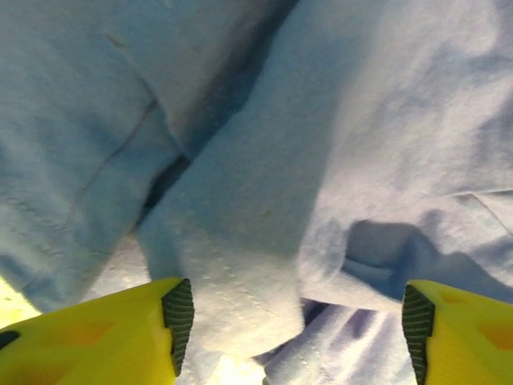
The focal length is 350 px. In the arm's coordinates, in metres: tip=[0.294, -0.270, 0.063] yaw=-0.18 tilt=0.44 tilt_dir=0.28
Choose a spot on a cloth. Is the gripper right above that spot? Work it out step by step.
Cloth: pixel (313, 129)
Spot straight below the gripper: (276, 268)
Gap right in the image: about 0.014 m
Gap up in the image: about 0.040 m
Image right, in the arm's axes = (cos(yaw), sin(yaw)) = (cos(-0.18), sin(-0.18)) = (0.984, -0.179)
Image up, in the arm's axes = (-sin(yaw), cos(yaw)) = (0.179, 0.984)
Move = gap right * image right + gap up * image up = 0.014 * (0.984, -0.179) + 0.040 * (0.179, 0.984) = (0.021, 0.037) m
Goal = tip + move = (0.294, -0.270) + (0.021, 0.037) = (0.315, -0.233) m
Length of the move = sqrt(0.021^2 + 0.037^2) = 0.043 m
Lined up (within 0.02 m)? 0.043 >= 0.02, so no
